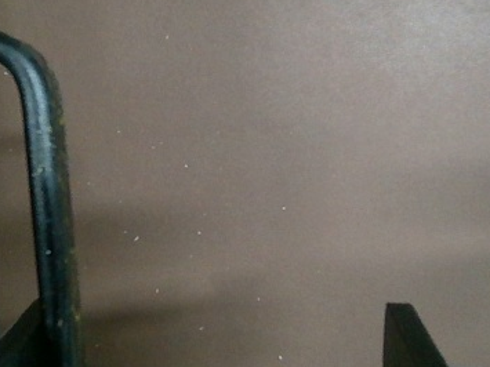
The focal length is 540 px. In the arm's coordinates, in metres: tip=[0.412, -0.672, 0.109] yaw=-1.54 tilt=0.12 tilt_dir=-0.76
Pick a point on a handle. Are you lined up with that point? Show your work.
Handle: pixel (47, 210)
Where the gripper would land: (222, 250)
Offset right in the image ≈ -0.042 m
Offset up in the image ≈ 0.045 m
Image right, in the arm's axes = (cos(yaw), sin(yaw)) = (cos(-1.54), sin(-1.54)) = (0.031, -1.000)
Image up, in the arm's axes = (-sin(yaw), cos(yaw)) = (1.000, 0.031)
Move = offset right × image right + offset up × image up = -0.042 × (0.031, -1.000) + 0.045 × (1.000, 0.031) = (0.044, 0.043) m
Goal = tip + move = (0.412, -0.672) + (0.044, 0.043) = (0.456, -0.629) m
Length of the move = √(0.044² + 0.043²) = 0.062 m
Lined up (within 0.02 m)? 0.062 ≥ 0.02, so no
